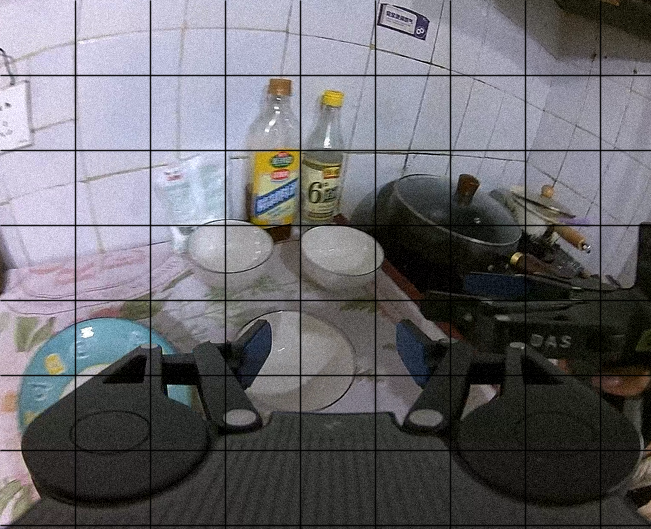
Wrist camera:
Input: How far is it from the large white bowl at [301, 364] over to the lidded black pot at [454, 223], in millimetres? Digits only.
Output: 310
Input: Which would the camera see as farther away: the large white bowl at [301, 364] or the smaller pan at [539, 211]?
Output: smaller pan
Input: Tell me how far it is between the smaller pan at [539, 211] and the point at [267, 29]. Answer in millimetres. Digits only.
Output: 728
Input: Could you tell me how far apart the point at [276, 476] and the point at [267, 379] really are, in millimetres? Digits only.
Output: 312
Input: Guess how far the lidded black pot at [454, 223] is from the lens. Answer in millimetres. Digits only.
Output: 466
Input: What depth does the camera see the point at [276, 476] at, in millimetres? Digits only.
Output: 46
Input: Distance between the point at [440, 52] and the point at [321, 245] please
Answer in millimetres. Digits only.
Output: 456
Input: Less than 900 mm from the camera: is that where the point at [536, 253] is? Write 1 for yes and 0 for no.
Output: 1
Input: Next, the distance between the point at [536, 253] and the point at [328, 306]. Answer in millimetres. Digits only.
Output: 611
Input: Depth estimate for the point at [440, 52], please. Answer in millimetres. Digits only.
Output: 502
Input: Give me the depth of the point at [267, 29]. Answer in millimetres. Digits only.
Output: 358
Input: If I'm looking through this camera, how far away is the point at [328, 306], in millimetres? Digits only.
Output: 445
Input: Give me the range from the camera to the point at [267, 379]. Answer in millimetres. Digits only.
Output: 339
